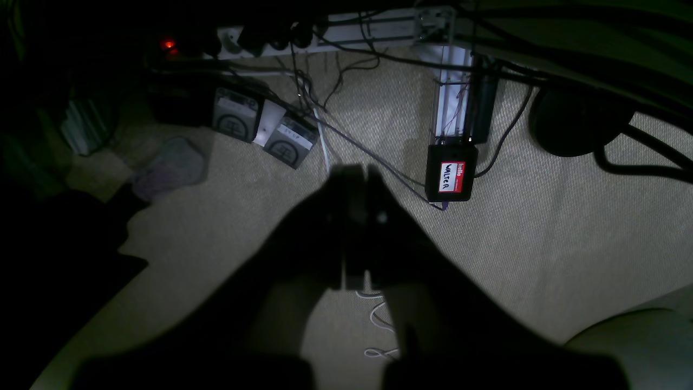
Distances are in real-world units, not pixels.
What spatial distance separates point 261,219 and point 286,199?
103 millimetres

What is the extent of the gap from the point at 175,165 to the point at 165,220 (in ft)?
0.654

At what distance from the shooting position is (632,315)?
92.8 centimetres

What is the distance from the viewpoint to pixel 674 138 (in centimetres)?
63.8

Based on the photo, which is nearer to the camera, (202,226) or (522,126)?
(522,126)

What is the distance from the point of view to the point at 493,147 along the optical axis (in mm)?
681

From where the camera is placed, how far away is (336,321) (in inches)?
37.42

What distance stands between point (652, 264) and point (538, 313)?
1.101 ft

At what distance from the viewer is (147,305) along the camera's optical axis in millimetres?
1036

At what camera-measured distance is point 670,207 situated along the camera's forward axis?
0.728m

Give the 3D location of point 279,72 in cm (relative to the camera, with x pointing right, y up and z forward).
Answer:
(-15.4, 26.3, 61.8)

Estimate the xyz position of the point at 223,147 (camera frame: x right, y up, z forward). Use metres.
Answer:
(-0.315, 0.124, 0.720)

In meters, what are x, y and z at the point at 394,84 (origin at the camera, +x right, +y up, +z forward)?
(0.090, 0.239, 0.618)

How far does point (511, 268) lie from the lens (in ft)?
2.839

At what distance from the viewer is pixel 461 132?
1.817 feet

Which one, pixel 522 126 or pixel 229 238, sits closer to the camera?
pixel 522 126

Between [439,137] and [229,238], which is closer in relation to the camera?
[439,137]

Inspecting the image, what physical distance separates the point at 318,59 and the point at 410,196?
395 millimetres

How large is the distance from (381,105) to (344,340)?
77.5cm

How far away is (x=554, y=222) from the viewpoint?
0.776 meters

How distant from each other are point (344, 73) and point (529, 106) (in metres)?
0.405
